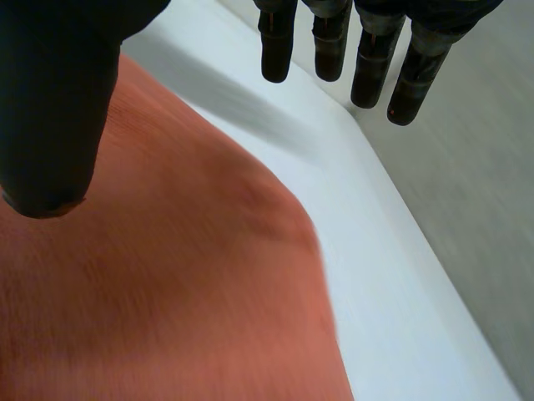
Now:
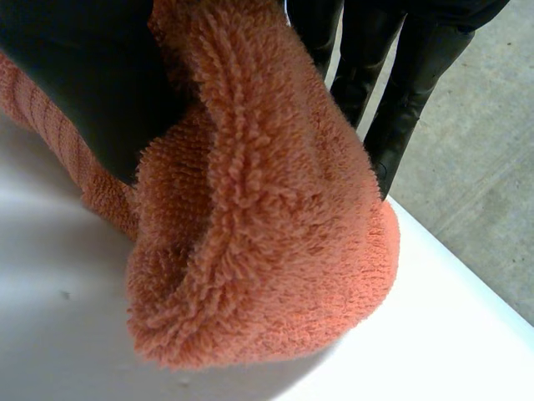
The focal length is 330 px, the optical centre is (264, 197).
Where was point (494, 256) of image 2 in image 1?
out of view
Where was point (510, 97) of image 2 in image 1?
out of view
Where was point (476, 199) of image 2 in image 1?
out of view
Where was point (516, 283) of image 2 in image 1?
out of view
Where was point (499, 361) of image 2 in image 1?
out of view
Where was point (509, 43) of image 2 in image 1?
out of view
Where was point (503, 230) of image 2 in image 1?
out of view
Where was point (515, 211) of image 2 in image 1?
out of view
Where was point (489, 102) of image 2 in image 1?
out of view
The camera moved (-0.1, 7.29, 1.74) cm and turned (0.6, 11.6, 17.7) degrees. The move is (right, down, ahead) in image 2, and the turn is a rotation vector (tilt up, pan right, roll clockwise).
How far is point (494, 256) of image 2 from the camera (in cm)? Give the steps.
In image 1: out of view, so can't triangulate
Depth: about 52.9 cm
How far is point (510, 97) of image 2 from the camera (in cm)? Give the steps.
In image 1: out of view, so can't triangulate
Depth: about 53.9 cm
